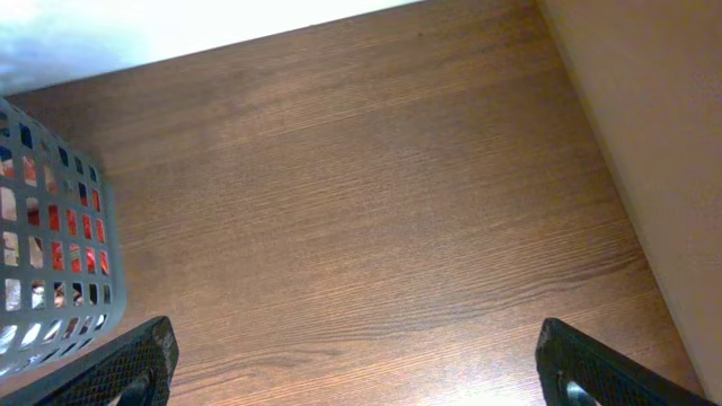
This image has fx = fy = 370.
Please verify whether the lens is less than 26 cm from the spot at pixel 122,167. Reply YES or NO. NO
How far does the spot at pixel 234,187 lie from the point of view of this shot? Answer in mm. 451
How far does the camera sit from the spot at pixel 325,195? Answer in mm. 448
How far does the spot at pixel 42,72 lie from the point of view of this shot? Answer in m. 0.466
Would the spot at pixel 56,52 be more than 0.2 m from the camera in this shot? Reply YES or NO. YES
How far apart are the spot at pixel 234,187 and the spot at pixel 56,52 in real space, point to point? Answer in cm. 26.9
